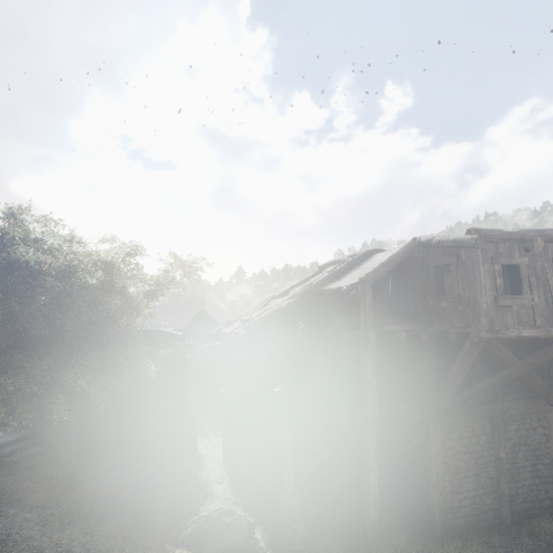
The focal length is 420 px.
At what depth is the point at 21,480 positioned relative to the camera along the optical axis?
16444 mm

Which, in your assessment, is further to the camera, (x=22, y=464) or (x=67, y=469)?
(x=22, y=464)

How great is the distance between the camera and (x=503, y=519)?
47.2 feet

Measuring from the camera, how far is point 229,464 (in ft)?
59.5

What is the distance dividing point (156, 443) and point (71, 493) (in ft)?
17.3

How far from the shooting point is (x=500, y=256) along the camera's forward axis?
43.3 ft

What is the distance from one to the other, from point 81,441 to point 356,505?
1472cm

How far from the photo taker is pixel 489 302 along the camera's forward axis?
41.9 feet

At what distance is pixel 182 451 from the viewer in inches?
871

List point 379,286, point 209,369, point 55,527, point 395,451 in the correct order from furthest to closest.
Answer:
point 209,369
point 379,286
point 395,451
point 55,527

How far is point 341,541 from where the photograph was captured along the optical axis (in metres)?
13.0

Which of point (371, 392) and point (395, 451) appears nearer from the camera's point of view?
point (371, 392)

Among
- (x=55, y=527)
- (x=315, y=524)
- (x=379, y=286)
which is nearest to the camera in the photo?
(x=55, y=527)

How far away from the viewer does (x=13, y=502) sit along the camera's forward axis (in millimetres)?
14044

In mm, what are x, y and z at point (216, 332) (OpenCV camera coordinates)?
(-2858, 2705, 19075)

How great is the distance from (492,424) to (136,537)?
12.4 m

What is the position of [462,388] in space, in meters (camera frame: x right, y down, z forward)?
(6.20, 3.91, 14.69)

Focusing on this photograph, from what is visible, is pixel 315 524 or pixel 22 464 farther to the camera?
pixel 22 464

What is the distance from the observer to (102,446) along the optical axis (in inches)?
823

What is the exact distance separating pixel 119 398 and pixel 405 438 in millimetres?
17229

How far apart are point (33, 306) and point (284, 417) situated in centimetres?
868

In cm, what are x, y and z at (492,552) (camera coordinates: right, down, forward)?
(638, 832, 1268)

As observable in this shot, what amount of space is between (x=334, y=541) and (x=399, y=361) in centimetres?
647
